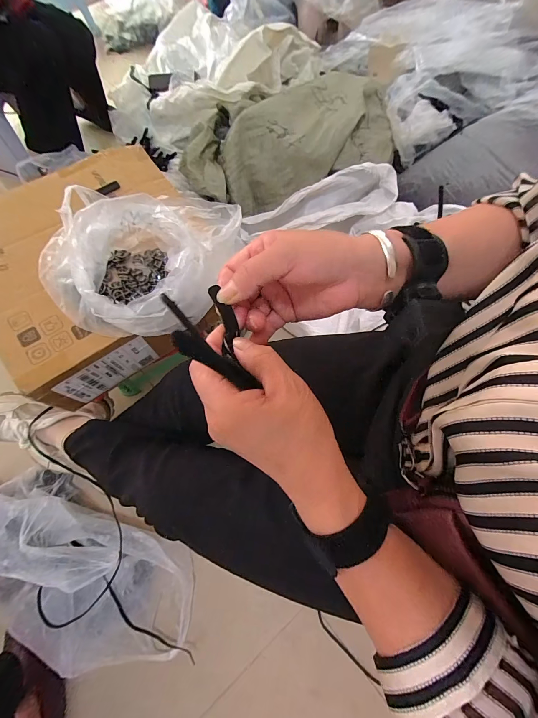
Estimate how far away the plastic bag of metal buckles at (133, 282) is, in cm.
44.0
